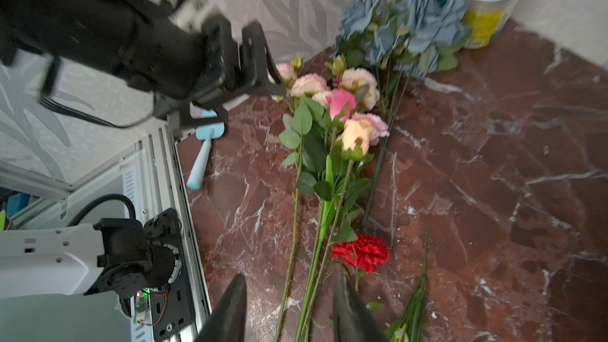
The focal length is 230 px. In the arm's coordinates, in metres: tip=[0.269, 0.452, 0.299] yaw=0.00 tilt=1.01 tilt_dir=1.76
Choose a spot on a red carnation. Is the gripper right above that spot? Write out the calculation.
Red carnation: at (363, 253)
Going straight down, the gripper lands at: (347, 292)
Offset right in the image ≈ 0.030 m
Offset up in the image ≈ 0.040 m
Image right, in the arm's axes = (cos(yaw), sin(yaw)) = (cos(0.00), sin(0.00)) = (1.000, 0.000)
Image up, in the arm's axes = (-sin(yaw), cos(yaw)) = (0.000, 1.000)
Move = offset right * image right + offset up * image up = 0.030 * (1.000, 0.000) + 0.040 * (0.000, 1.000) = (0.030, 0.040) m
Goal = tip + move = (0.269, 0.452) + (0.030, 0.040) = (0.299, 0.492) m
Length of the move = sqrt(0.030^2 + 0.040^2) = 0.050 m
Lined up (within 0.02 m)? 0.050 >= 0.02, so no
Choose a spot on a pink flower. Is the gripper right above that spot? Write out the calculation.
Pink flower: at (342, 99)
Going straight down, the gripper lands at: (347, 292)
Offset right in the image ≈ 0.029 m (measured parallel to the ground, though from here the point appears left of the landing spot)
Offset up in the image ≈ 0.253 m
Image right, in the arm's axes = (cos(yaw), sin(yaw)) = (cos(0.00), sin(0.00)) = (1.000, 0.000)
Image up, in the arm's axes = (-sin(yaw), cos(yaw)) = (0.000, 1.000)
Move = offset right * image right + offset up * image up = 0.029 * (1.000, 0.000) + 0.253 * (0.000, 1.000) = (0.029, 0.253) m
Goal = tip + move = (0.269, 0.452) + (0.029, 0.253) = (0.298, 0.705) m
Length of the move = sqrt(0.029^2 + 0.253^2) = 0.255 m
Lined up (within 0.02 m)? 0.255 >= 0.02, so no
